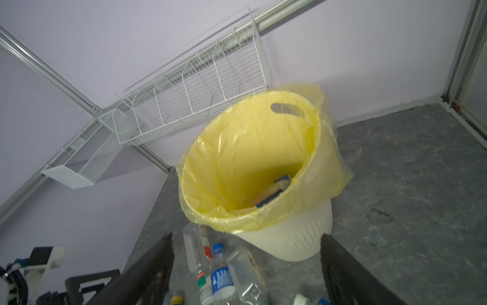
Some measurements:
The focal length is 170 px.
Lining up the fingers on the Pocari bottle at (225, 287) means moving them 2 inches left and 15 inches down.
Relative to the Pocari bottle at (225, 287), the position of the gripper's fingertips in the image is higher.
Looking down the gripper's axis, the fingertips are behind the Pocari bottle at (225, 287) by 6 inches.
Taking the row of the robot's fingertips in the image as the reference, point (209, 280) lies below it.
